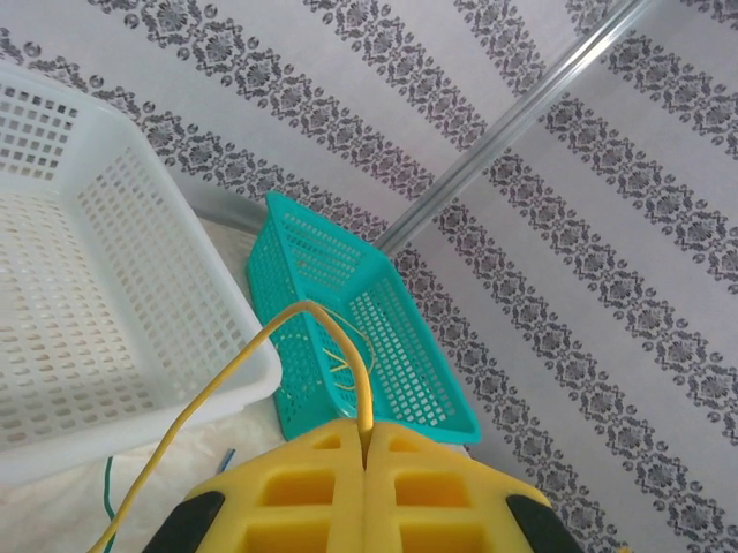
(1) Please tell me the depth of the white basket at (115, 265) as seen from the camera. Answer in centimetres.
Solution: 42.9 cm
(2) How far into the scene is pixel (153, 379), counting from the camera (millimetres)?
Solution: 389 mm
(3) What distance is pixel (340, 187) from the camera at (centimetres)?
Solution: 79.2 cm
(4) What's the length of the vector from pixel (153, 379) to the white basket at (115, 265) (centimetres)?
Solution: 12.0 cm
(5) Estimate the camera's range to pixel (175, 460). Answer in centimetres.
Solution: 36.3 cm
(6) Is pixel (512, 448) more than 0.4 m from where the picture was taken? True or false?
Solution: True
